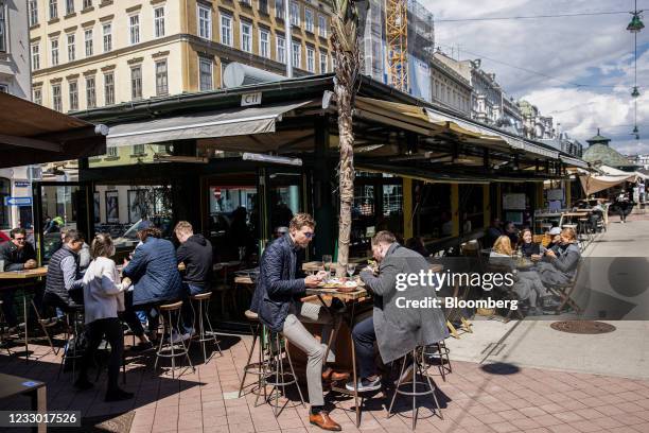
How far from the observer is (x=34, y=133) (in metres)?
4.46

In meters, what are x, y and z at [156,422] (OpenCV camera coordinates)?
(-1.41, 1.73, 4.62)

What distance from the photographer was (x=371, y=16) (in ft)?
160

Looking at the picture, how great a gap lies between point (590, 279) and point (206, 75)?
104 ft

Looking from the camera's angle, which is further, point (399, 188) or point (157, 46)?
point (157, 46)

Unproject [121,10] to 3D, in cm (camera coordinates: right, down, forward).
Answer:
(-1358, -1379, 3678)

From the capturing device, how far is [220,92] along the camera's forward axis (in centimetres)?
732

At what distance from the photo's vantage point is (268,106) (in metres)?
7.01

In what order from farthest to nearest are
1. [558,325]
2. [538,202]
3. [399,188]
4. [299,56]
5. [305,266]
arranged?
[299,56] > [538,202] > [399,188] > [558,325] > [305,266]

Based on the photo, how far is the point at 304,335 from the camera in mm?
4512

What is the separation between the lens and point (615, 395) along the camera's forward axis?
195 inches

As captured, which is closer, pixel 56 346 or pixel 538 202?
pixel 56 346

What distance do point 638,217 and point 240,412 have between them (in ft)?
104

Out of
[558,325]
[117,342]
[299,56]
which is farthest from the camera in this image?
[299,56]

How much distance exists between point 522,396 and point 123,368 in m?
3.89

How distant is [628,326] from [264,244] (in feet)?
16.3

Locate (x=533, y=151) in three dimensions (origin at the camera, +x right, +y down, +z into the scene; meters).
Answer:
(4.05, -1.26, 10.62)

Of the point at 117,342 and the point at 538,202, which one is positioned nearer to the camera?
the point at 117,342

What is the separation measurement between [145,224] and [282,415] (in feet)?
15.2

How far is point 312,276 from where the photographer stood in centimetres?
459

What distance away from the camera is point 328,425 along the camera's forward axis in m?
4.37

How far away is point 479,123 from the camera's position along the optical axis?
991 cm

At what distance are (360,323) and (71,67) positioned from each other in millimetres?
40749
